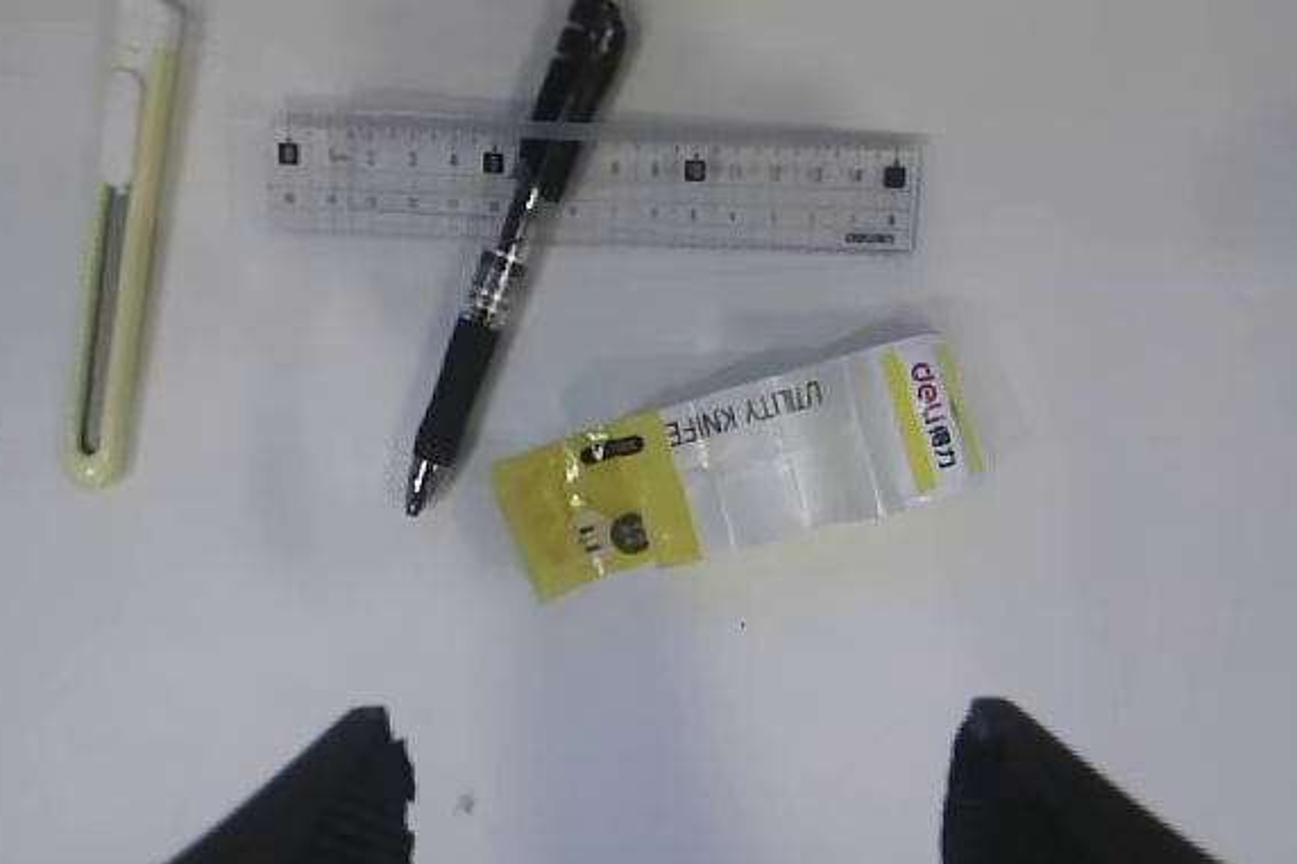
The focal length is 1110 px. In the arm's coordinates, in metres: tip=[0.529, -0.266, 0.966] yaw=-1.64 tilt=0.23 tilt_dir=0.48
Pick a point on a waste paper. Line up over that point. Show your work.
Waste paper: at (731, 463)
Spot straight below the gripper: (731, 465)
Error right in the picture ≈ 0.000 m
Error up in the picture ≈ 0.000 m
Picture right, in the arm's axes = (cos(yaw), sin(yaw)) = (cos(-1.64), sin(-1.64)) = (-0.069, -0.998)
Picture up, in the arm's axes = (-sin(yaw), cos(yaw)) = (0.998, -0.069)
Move = error right × picture right + error up × picture up = 0.000 × (-0.069, -0.998) + 0.000 × (0.998, -0.069) = (0.000, 0.000) m
Target = tip + move = (0.529, -0.266) + (0.000, 0.000) = (0.529, -0.266) m
Distance to move = √(0.000² + 0.000²) = 0.000 m
Lined up before moving (within 0.02 m)? 0.000 < 0.02, so yes
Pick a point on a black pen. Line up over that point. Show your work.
Black pen: at (513, 252)
Spot straight below the gripper: (731, 465)
Error right in the picture ≈ -0.057 m
Error up in the picture ≈ 0.049 m
Picture right, in the arm's axes = (cos(yaw), sin(yaw)) = (cos(-1.64), sin(-1.64)) = (-0.069, -0.998)
Picture up, in the arm's axes = (-sin(yaw), cos(yaw)) = (0.998, -0.069)
Move = error right × picture right + error up × picture up = -0.057 × (-0.069, -0.998) + 0.049 × (0.998, -0.069) = (0.053, 0.054) m
Target = tip + move = (0.529, -0.266) + (0.053, 0.054) = (0.582, -0.212) m
Distance to move = √(0.053² + 0.054²) = 0.076 m
Lined up before moving (within 0.02 m)? 0.076 ≥ 0.02, so no
